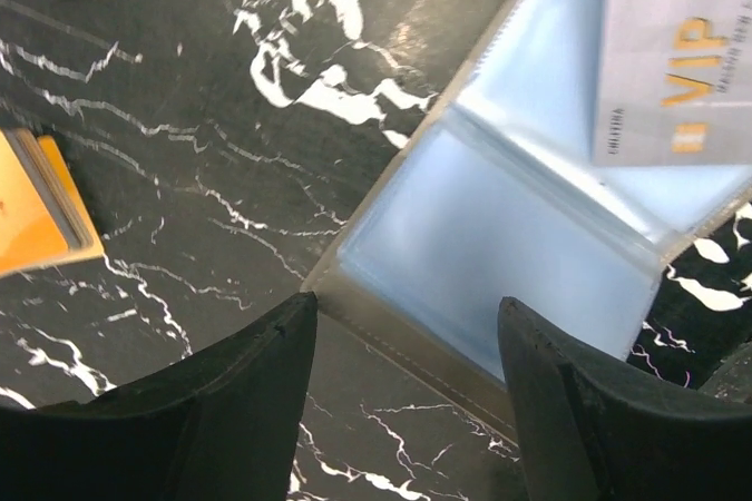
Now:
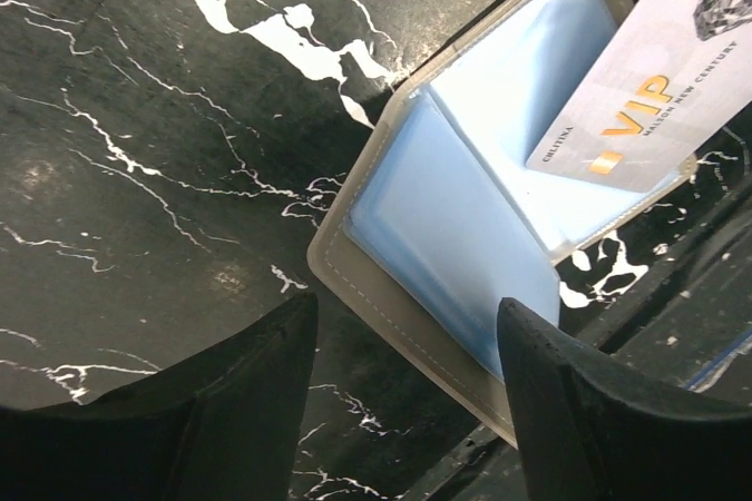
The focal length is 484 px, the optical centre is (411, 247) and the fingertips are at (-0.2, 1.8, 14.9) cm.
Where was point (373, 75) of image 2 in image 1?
[407, 105]
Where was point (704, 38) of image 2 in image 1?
out of view
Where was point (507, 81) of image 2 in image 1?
[534, 76]
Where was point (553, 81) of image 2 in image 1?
[586, 62]
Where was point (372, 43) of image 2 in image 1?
[400, 78]
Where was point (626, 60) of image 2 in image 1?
[638, 17]
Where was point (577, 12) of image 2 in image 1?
out of view
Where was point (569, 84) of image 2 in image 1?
[594, 61]
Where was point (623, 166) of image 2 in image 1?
[716, 135]
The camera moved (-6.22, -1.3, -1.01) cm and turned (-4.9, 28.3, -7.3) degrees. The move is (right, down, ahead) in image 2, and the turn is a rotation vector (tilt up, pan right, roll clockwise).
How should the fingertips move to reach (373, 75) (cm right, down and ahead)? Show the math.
Match in image 1: (407, 105)
Lens distortion: small
Without the rotation = (407, 105) rotated by (4.9, -28.3, 7.3) degrees = (167, 20)
Disparity in x = 167 - 373 = -206 px
Pixels from centre = 167 - 411 = -244 px
Depth = (focal length * move right - pixels from centre * move ahead) / disparity = (484 * (-6.22) - (-244) * (-1.01)) / (-206) = (-3010.48 - 246.44) / (-206) = -3256.92 / (-206) = 15.8 cm
Right of the camera = (x - centre x) * depth / focal length = (373 - 411) * 15.8 / 484 = -1.2 cm
Down from the camera = (y - centre y) * depth / focal length = (75 - 247) * 15.8 / 484 = -5.6 cm
From the fingertips = (right, down, depth) - fingertips = (-1.2, -5.6, 15.8) - (-0.2, 1.8, 14.9) = (-1.0, -7.4, 0.9) cm
If I closed now, would that point be between the fingertips? no
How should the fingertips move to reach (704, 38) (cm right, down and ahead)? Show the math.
Match in image 1: out of view, so can't triangulate
Estimated depth ≈ 13.3 cm
Right of the camera ≈ 8.2 cm
Down from the camera ≈ -5.8 cm
From the fingertips = (right, down, depth) - fingertips = (8.2, -5.8, 13.3) - (-0.2, 1.8, 14.9) = (8.4, -7.6, -1.6) cm
If I closed now, would that point be between the fingertips? no
